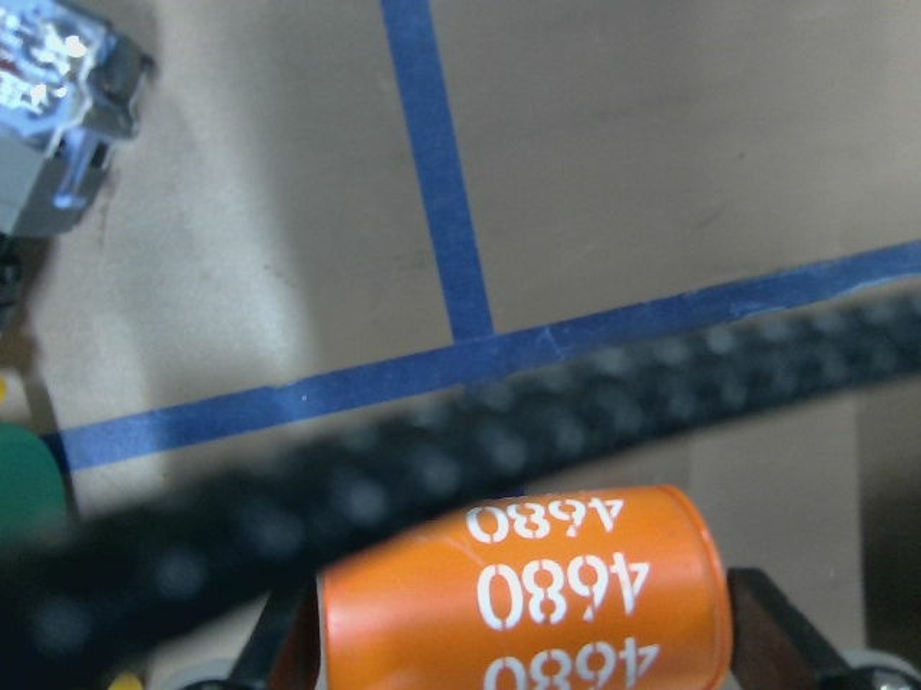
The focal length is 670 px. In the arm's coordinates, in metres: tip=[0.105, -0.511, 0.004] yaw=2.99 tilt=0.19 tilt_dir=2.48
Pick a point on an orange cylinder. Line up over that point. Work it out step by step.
Orange cylinder: at (596, 588)
Where the gripper would land: (506, 563)
Error right in the image ≈ 0.007 m
Error up in the image ≈ 0.020 m (as if seen from straight overhead; perspective puts the point's pixel below the landing spot)
Image right, in the arm's axes = (cos(yaw), sin(yaw)) = (cos(2.99), sin(2.99)) = (-0.989, 0.151)
Image up, in the arm's axes = (-sin(yaw), cos(yaw)) = (-0.151, -0.989)
Move = error right · image right + error up · image up = 0.007 · (-0.989, 0.151) + 0.020 · (-0.151, -0.989) = (-0.010, -0.019) m
Goal = tip + move = (0.105, -0.511) + (-0.010, -0.019) = (0.095, -0.530) m
Distance to move = √((-0.010)² + (-0.019)²) = 0.021 m
Lined up before moving (within 0.02 m)? 0.021 ≥ 0.02, so no
